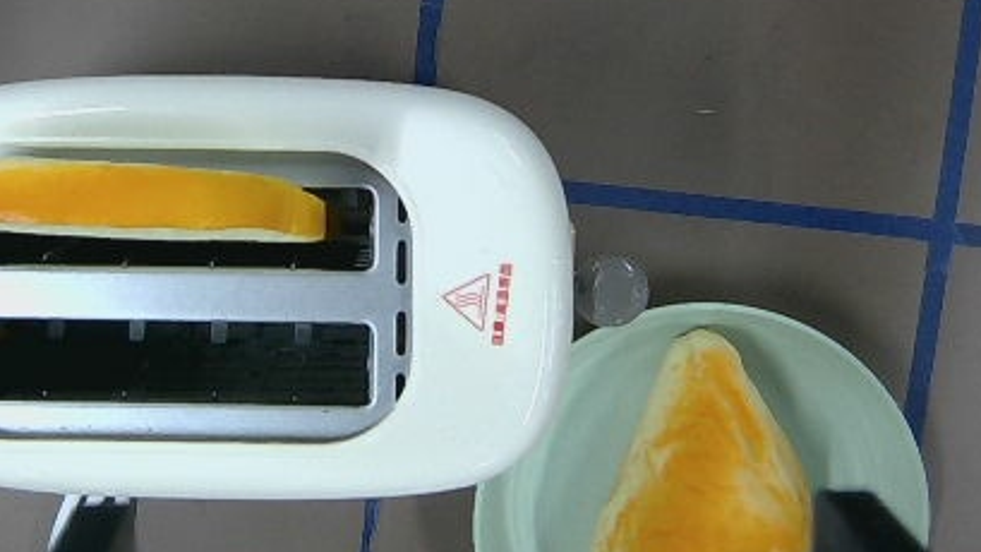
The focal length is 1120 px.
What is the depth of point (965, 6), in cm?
49.2
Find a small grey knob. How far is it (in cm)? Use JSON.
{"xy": [610, 284], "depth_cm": 36.1}
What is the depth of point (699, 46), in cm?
49.5
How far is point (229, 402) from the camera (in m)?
0.35
